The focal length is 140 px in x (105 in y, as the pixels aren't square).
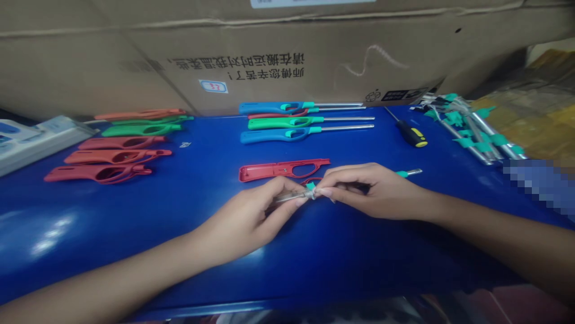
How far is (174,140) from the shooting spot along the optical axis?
0.289m

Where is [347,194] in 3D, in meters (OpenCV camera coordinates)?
(0.063, 0.049, 0.164)

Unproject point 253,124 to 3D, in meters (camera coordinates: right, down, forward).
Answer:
(-0.079, -0.100, 0.290)

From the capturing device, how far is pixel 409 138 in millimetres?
270

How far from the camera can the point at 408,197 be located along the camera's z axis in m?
0.147

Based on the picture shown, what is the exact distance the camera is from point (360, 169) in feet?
0.513

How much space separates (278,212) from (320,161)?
5.23 inches

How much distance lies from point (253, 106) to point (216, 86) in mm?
74

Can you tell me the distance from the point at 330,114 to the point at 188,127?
31.5cm

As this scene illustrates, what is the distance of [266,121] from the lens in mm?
295

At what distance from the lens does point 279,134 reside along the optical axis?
272mm

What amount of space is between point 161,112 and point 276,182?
1.084ft

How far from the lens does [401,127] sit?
0.941 ft

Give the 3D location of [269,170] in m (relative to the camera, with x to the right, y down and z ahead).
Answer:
(-0.038, 0.018, 0.239)

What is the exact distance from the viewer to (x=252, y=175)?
0.234 m

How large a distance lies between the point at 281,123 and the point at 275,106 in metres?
0.047

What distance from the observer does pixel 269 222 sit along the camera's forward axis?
0.147 meters

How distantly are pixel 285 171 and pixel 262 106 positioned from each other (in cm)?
18.4
